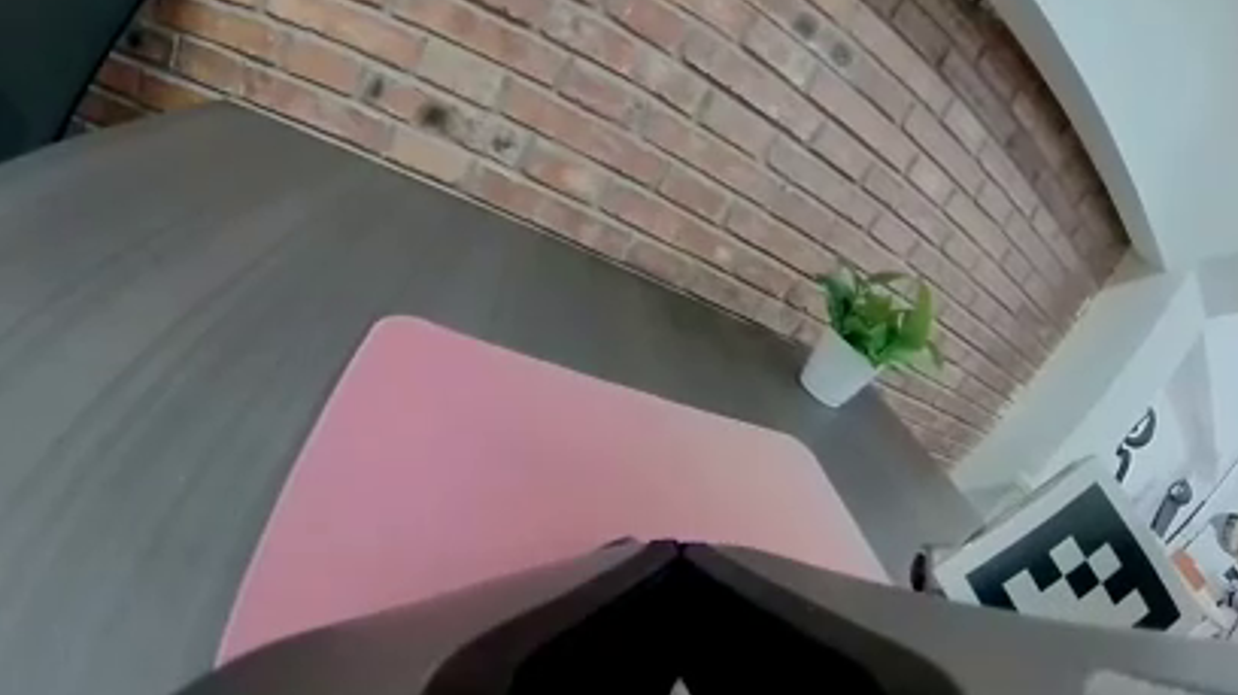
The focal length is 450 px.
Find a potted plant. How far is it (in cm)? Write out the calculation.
Pixel: (884, 326)
Opposite edges: (820, 338), (933, 338)
Apparent span = 933 - 820 = 113 px
True span ≈ 16.0 cm
Distance = focal length · true span / apparent span = 450 · 16.0 / 113 = 63.7 cm
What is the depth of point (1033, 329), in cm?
100.9
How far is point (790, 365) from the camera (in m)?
0.718
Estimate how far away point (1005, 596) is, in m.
0.103
